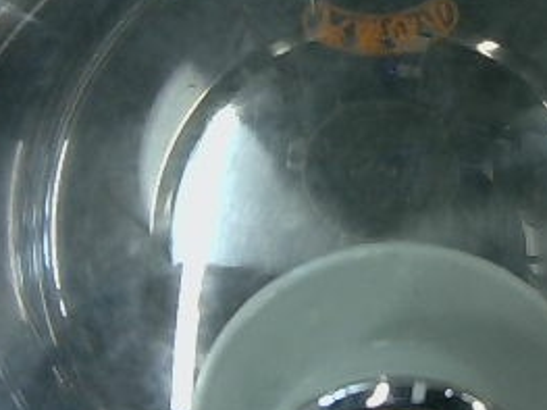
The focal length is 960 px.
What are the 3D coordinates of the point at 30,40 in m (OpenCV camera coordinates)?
(-0.048, -0.033, 0.199)

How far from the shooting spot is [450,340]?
14.2 centimetres

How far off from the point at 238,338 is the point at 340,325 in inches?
0.74

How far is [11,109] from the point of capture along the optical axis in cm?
20.6

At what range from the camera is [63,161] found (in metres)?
0.22

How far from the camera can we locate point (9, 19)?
0.636 ft

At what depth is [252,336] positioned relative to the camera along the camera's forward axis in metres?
0.15

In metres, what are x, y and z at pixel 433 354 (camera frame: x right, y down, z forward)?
(0.023, 0.022, 0.140)

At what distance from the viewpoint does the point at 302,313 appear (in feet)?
0.50

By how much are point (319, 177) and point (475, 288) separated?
84 millimetres

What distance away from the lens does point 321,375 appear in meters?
0.14

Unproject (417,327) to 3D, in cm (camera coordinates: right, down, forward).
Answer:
(2.1, 1.8, 14.4)

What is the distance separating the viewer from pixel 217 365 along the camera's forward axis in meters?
0.16

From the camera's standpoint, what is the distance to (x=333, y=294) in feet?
0.49
